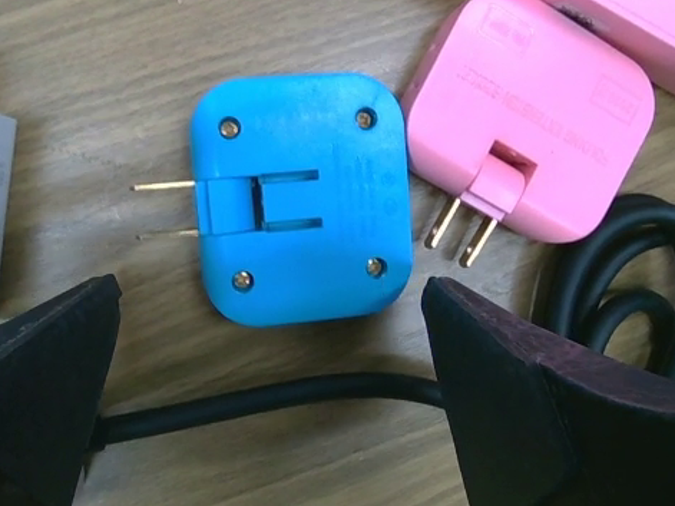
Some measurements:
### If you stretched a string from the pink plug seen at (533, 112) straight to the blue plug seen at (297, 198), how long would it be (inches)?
2.7 inches

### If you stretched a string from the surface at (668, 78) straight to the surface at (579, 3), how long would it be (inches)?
1.6 inches

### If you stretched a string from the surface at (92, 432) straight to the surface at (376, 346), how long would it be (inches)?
3.2 inches

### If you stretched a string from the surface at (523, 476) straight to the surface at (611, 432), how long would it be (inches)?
1.2 inches

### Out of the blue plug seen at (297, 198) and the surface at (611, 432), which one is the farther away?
the blue plug seen at (297, 198)

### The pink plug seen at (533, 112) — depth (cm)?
15.5 centimetres

